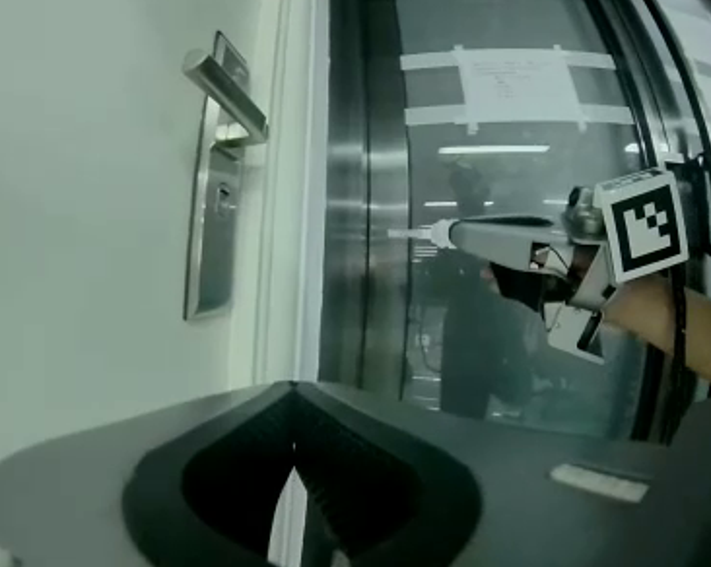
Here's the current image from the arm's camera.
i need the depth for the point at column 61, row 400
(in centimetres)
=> roughly 13.0cm
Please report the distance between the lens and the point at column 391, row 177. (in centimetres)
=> roughly 70.9cm
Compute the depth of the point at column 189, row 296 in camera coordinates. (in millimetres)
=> roughly 253mm
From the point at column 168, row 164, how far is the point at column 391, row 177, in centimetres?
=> roughly 58.6cm
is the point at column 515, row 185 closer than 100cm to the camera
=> yep
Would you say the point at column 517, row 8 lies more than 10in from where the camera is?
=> yep
